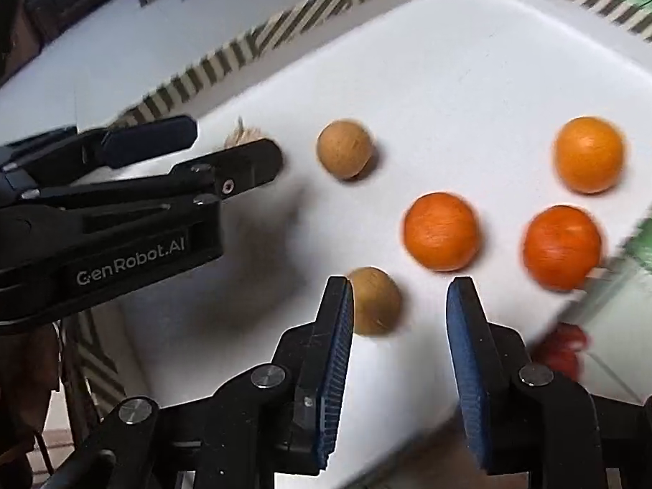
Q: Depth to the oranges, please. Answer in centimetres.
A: That's 16.2 centimetres.
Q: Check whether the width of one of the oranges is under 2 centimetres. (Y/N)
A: N.
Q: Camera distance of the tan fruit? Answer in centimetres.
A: Estimated at 15.4 centimetres.
